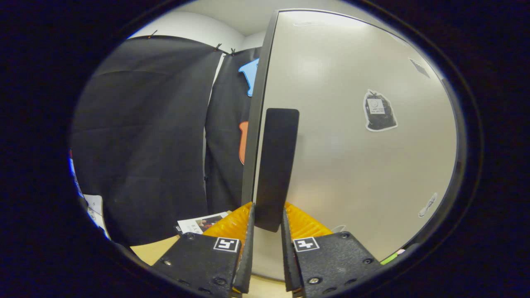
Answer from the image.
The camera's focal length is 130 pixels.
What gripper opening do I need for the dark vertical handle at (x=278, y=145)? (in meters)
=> Maybe 0.030 meters.
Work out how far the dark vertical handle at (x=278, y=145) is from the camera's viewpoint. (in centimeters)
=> Looks like 11.8 centimeters.
